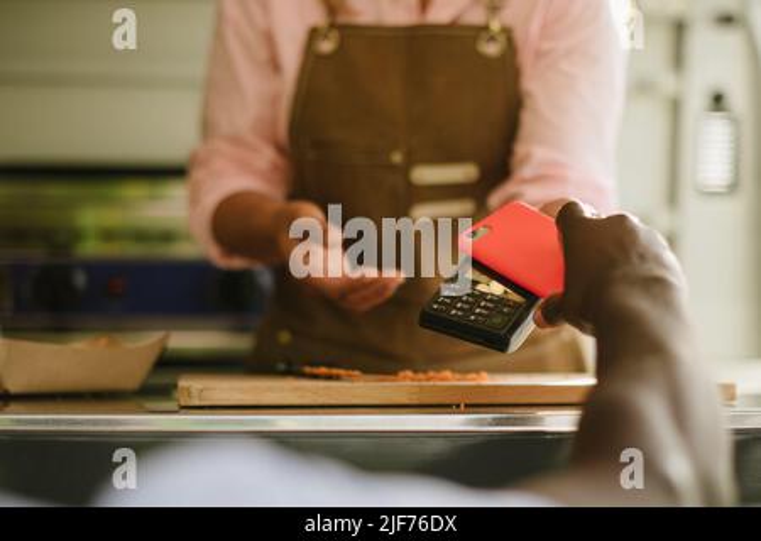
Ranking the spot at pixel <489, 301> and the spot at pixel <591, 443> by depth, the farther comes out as the spot at pixel <489, 301>.
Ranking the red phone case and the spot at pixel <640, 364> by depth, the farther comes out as the red phone case.
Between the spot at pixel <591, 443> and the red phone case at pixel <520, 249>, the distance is 0.4 m.
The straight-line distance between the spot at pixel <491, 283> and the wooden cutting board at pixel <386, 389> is 0.2 m.
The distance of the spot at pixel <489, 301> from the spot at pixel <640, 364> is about 0.4 m.
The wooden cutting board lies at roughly 1.8 m from the camera.
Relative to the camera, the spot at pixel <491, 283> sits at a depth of 1.8 m.
